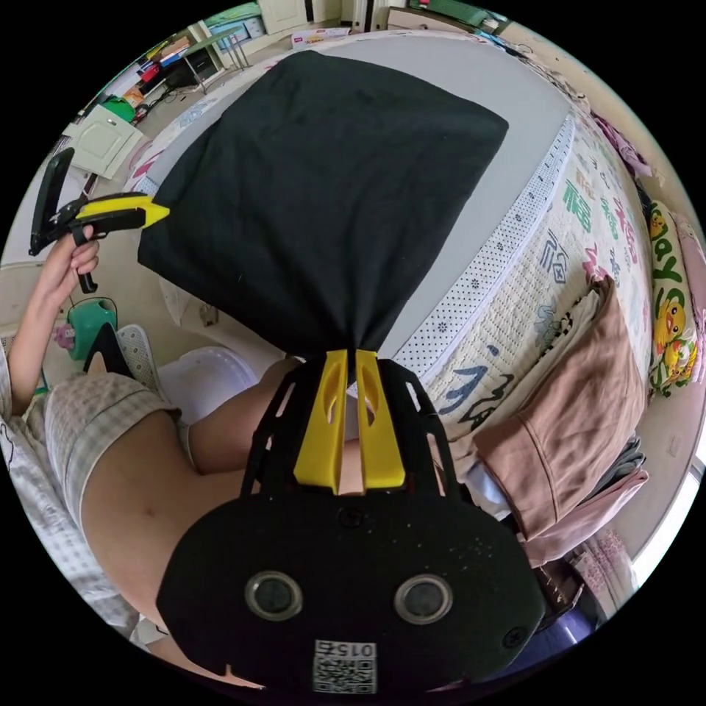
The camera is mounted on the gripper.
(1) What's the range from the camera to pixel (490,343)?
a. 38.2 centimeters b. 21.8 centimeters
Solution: b
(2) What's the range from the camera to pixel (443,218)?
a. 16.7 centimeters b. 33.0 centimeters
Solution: a
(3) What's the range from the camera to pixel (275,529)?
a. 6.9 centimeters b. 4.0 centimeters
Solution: b
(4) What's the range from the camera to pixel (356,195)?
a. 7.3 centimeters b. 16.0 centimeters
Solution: b
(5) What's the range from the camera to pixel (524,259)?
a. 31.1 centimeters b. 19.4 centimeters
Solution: b
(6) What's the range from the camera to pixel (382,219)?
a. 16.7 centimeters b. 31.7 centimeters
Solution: a
